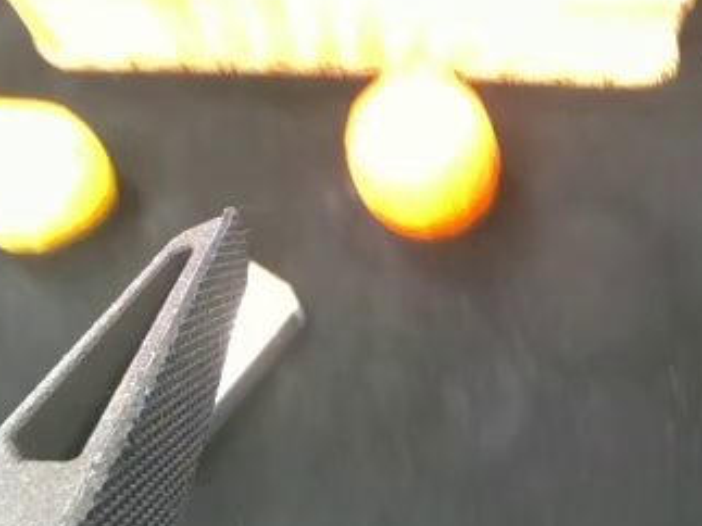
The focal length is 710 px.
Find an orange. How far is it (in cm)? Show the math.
Location: (418, 135)
Edges: (399, 70), (445, 236)
Size in the image = √((445 − 399)² + (236 − 70)²) = 172 px
True size ≈ 8.0 cm
Distance from the camera = focal length × true size / size in the image = 710 × 8.0 / 172 = 33.0 cm
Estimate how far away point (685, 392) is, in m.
0.319
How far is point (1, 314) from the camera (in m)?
0.354
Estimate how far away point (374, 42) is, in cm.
39.8
